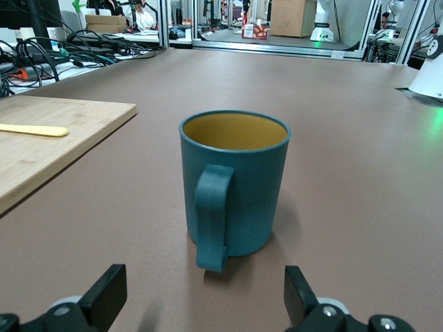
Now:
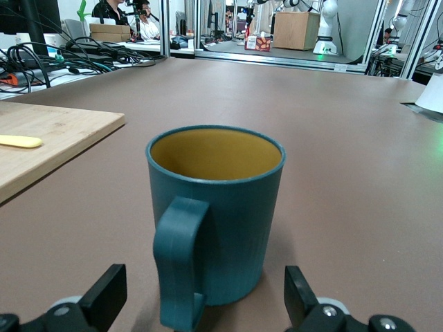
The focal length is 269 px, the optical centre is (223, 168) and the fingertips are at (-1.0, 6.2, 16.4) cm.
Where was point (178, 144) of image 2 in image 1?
[201, 125]
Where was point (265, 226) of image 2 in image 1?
[275, 190]
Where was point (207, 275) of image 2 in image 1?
[230, 229]
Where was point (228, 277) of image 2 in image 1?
[246, 232]
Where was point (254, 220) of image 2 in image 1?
[267, 184]
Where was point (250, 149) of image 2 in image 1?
[261, 128]
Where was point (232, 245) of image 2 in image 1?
[250, 204]
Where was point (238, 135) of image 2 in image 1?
[250, 117]
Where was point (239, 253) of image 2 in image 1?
[255, 211]
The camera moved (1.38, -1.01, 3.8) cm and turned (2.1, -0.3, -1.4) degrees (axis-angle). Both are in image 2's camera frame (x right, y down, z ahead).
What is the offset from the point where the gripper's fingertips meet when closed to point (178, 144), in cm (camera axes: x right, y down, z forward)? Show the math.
In image 1: (201, 125)
Lens distortion: small
Without the rotation = (201, 125) rotated by (-2.1, 0.3, 1.4) degrees = (203, 135)
Parallax in x = 203 - 178 = 25 px
Pixels from centre = 203 - 223 = -20 px
Depth = (focal length * move right - pixels from centre * move ahead) / parallax = (269 * 1.38 - (-20) * 3.8) / 25 = (371.22 - (-76)) / 25 = 447.22 / 25 = 17.9 cm
Right of the camera = (x - centre x) * depth / focal length = (178 - 223) * 17.9 / 269 = -3.0 cm
Down from the camera = (y - centre y) * depth / focal length = (144 - 168) * 17.9 / 269 = -1.6 cm
Offset = (right, down, depth) - fingertips = (-3.0, -1.6, 17.9) - (-1.0, 6.2, 16.4) = (-2.0, -7.8, 1.5) cm
Between the fingers? no
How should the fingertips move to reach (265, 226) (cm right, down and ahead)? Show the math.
In image 1: (275, 190)
Lens distortion: small
Without the rotation = (275, 190) rotated by (-2.1, 0.3, 1.4) degrees = (276, 201)
Parallax in y = 201 - 226 = -25 px
Pixels from centre = 201 - 168 = 33 px
Depth = (focal length * move down - pixels from centre * move ahead) / parallax = (269 * (-1.01) - 33 * 3.8) / (-25) = (-271.69 - 125.4) / (-25) = -397.09 / (-25) = 15.9 cm
Right of the camera = (x - centre x) * depth / focal length = (265 - 223) * 15.9 / 269 = 2.5 cm
Down from the camera = (y - centre y) * depth / focal length = (226 - 168) * 15.9 / 269 = 3.4 cm
Offset = (right, down, depth) - fingertips = (2.5, 3.4, 15.9) - (-1.0, 6.2, 16.4) = (3.5, -2.8, -0.5) cm
Between the fingers? no
